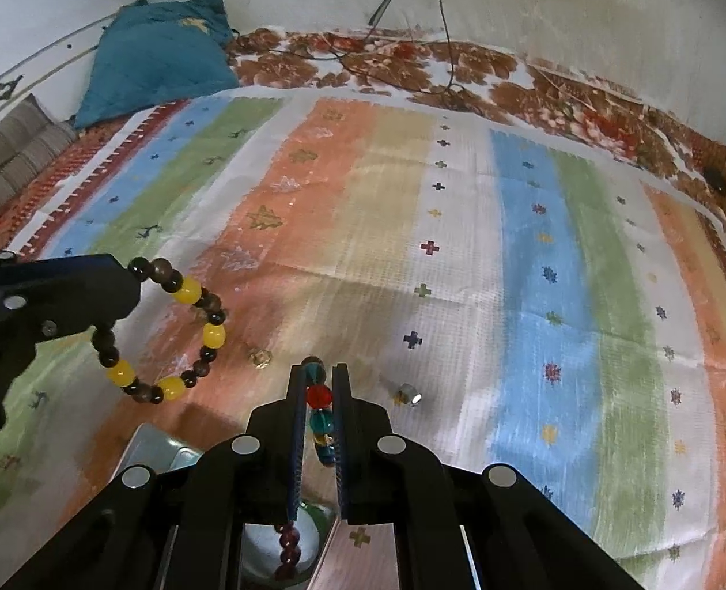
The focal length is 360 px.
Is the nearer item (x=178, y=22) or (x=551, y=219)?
(x=551, y=219)

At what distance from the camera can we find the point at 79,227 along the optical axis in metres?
0.385

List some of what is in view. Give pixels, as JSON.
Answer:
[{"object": "yellow-and-dark bracelet", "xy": [170, 332]}]

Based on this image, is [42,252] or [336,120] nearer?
[42,252]

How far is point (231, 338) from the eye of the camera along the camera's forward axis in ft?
0.986

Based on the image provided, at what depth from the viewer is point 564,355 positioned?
302 millimetres

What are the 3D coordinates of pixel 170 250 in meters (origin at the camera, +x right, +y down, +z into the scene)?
(-0.218, -0.051, 0.358)

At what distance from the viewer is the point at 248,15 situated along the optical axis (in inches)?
30.40

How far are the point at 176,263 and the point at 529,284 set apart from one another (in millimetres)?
381

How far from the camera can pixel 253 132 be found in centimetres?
51.7

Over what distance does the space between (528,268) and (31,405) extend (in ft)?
1.806

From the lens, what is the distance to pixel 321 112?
1.831 feet

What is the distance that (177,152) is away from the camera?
49.3 cm

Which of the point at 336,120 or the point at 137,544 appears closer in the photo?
the point at 137,544

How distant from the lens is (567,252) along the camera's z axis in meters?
0.383

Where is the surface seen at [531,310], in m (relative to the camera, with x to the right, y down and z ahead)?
(0.171, 0.016, 0.329)

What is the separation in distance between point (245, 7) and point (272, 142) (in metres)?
0.695

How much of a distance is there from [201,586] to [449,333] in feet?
0.968
